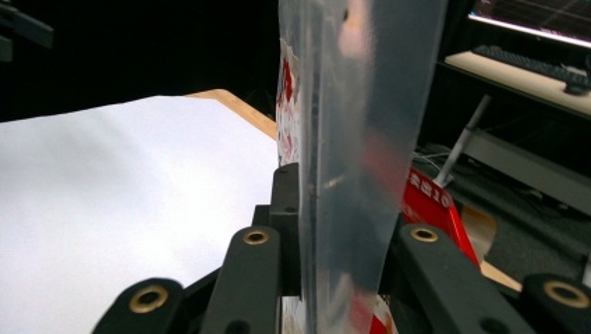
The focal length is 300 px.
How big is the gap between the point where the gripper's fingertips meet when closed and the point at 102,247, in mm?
352

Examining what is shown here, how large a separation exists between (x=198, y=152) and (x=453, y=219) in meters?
0.459

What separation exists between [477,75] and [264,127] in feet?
2.602

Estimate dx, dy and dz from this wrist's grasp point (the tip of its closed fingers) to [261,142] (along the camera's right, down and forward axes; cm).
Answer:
(-7.5, -5.4, 48.1)

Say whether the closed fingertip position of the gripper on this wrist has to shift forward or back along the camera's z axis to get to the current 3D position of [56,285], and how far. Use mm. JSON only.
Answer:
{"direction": "forward", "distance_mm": 200}

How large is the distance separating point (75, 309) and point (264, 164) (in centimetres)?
32.4

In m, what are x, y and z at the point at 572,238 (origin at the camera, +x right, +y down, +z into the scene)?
(1.439, 0.374, 1.563)

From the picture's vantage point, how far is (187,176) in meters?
0.482

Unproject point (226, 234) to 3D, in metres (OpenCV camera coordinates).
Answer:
(-0.091, 0.090, 0.403)

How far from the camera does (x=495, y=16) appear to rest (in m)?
1.371

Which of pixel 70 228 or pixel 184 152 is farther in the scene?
pixel 184 152

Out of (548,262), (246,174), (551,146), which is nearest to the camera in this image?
(246,174)

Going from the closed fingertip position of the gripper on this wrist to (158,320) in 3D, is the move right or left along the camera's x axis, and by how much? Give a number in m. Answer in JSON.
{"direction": "left", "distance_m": 0.033}

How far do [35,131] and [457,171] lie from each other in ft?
6.656

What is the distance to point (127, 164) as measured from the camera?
477 mm

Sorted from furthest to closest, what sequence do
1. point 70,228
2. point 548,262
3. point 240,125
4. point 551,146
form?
point 551,146
point 548,262
point 240,125
point 70,228

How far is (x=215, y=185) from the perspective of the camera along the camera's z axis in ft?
1.559

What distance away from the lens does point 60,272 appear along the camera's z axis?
325 mm

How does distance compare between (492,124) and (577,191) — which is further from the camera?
(492,124)

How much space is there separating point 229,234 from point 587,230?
6.896ft

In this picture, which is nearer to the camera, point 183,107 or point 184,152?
point 184,152

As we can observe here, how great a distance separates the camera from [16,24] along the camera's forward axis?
1.150 ft

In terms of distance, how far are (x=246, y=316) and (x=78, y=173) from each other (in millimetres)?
503

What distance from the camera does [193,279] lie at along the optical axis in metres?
0.344

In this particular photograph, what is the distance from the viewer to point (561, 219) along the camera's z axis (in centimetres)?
168.8

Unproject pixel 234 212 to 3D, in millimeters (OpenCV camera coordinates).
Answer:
(-87, 66, 437)

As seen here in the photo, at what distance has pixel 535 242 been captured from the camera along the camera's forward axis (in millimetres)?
1495
